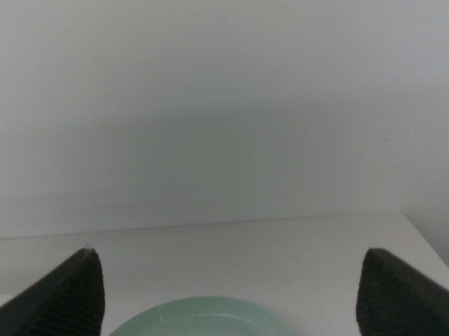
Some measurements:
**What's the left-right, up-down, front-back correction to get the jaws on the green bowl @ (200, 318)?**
1.4 centimetres left, 22.5 centimetres down, 25.9 centimetres forward

